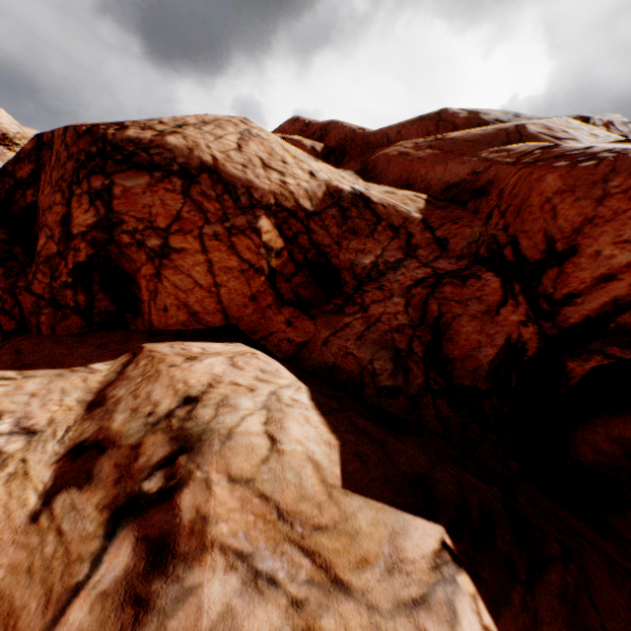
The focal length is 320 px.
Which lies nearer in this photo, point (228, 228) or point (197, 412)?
point (197, 412)

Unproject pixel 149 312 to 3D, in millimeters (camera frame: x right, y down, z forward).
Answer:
(-4307, -89, 8180)

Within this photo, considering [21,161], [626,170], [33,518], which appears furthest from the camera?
[21,161]

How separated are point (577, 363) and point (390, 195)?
7036mm

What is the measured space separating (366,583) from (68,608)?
117 inches

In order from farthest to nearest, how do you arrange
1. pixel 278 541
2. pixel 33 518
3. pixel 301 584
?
pixel 33 518 → pixel 278 541 → pixel 301 584

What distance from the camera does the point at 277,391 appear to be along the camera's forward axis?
5.48 m

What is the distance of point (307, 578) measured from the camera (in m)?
3.33

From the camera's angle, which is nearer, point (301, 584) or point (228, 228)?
point (301, 584)

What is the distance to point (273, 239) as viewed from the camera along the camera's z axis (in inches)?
328

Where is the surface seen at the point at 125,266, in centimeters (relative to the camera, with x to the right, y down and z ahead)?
(-482, -124, 801)

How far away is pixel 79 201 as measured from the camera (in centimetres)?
796

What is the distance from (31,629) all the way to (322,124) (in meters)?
25.6

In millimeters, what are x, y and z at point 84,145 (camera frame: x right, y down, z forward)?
(-6040, -4443, 8242)

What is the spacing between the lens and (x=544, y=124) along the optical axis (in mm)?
12875

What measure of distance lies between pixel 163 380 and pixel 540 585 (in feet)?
20.1

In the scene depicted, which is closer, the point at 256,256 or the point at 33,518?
the point at 33,518

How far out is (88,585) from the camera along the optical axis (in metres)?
3.18

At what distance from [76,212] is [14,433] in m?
5.50

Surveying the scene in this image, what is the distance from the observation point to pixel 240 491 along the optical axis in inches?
152

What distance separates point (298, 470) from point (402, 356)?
4.70 metres

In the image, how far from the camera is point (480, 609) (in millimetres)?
3453

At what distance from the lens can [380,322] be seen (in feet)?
27.6
